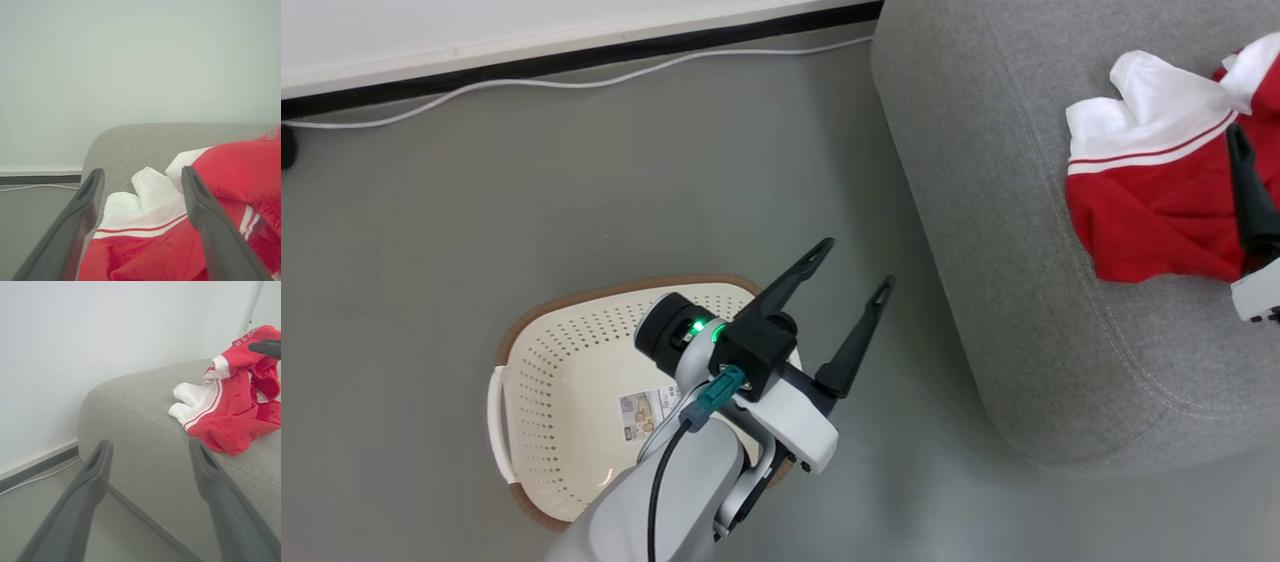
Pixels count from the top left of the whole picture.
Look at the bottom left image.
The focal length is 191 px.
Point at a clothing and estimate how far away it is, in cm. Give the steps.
Pixel: (236, 413)
Endpoints: (215, 357), (273, 431)
Apparent span = sqrt((273 - 215)^2 + (431 - 357)^2) = 94 px
Real span: about 17.5 cm
Depth = focal length * real span / apparent span = 191 * 17.5 / 94 = 35.6 cm
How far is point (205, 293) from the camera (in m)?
0.921
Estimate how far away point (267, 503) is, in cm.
28.9
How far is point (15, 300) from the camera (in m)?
0.390
